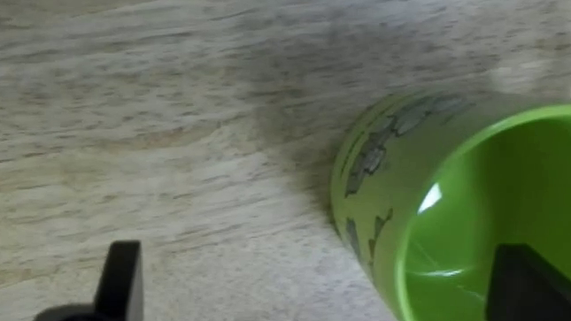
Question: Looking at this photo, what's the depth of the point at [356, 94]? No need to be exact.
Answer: 27 cm.

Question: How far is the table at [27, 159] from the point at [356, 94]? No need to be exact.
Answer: 14 cm.

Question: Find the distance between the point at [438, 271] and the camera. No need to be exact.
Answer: 28 cm.

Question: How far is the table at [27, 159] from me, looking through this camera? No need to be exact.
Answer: 25 cm.

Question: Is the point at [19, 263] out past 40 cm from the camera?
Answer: Nope.

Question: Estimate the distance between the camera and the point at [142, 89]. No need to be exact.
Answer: 26 cm.

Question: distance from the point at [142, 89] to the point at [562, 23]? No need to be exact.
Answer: 17 cm.

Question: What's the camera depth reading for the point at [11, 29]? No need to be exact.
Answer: 25 cm.

